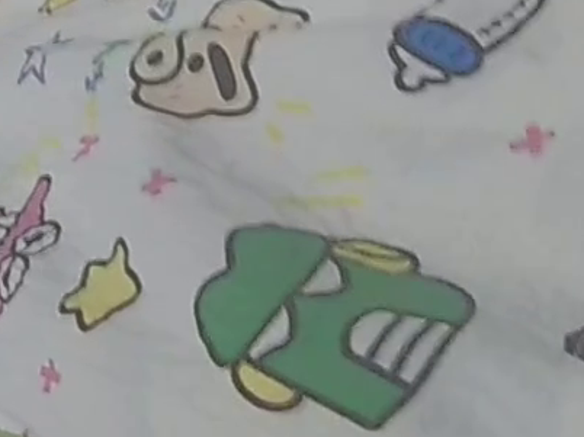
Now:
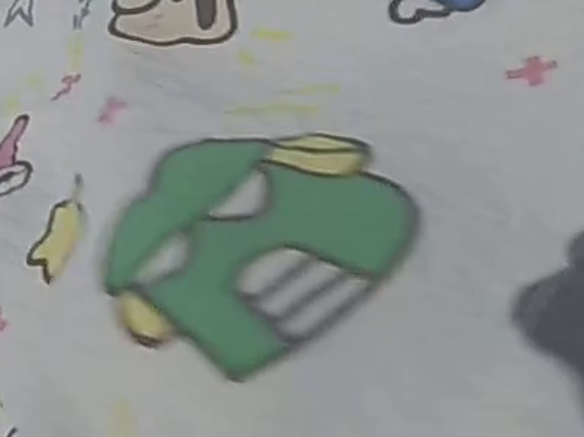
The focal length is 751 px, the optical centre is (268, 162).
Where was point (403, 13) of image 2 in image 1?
[407, 81]
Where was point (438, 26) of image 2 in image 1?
[441, 95]
